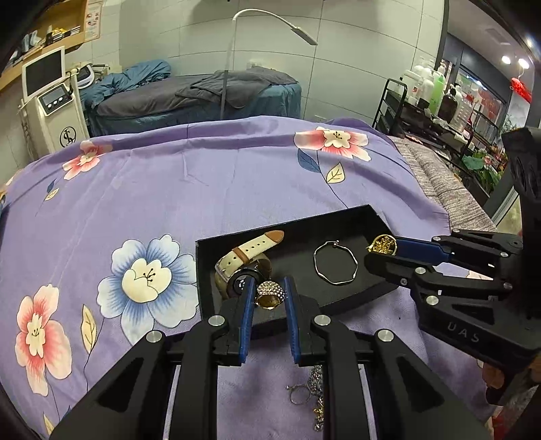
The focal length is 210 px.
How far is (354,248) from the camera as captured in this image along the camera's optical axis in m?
0.229

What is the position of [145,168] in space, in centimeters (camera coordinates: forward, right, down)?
(33.2, -23.8, -11.5)

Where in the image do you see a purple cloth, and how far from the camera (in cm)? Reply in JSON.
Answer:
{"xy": [202, 182], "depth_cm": 30.7}

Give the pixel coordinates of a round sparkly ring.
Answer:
(268, 295)

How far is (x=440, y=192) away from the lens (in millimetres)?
325

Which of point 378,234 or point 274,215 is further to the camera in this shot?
point 274,215

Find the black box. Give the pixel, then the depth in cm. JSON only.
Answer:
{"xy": [342, 216], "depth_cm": 21.6}

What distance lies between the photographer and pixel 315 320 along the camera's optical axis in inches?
2.94

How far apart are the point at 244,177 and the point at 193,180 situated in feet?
0.274

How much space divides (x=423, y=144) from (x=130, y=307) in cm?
92.0

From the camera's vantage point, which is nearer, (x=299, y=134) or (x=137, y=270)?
(x=137, y=270)

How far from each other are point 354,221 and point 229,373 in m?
0.205

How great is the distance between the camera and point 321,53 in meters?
0.896

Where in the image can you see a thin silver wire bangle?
(335, 261)

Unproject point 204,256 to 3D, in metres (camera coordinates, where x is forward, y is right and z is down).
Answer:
(0.195, -0.064, 0.027)

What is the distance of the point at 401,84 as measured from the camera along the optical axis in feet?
1.742

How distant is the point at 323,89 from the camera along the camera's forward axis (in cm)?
106.5

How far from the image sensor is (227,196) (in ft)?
0.942

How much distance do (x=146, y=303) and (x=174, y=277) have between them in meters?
0.043

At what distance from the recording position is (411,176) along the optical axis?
33.6 cm

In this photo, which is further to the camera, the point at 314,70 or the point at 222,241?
the point at 314,70
